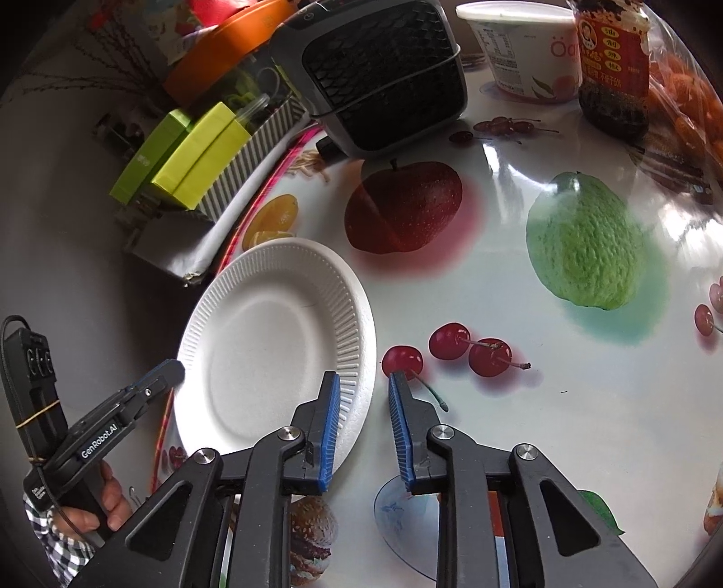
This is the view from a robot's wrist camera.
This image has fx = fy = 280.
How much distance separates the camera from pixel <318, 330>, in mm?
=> 157
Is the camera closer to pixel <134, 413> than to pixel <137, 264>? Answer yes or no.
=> Yes.
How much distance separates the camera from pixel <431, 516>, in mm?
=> 95
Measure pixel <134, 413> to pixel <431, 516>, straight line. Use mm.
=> 180
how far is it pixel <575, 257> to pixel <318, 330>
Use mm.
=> 145
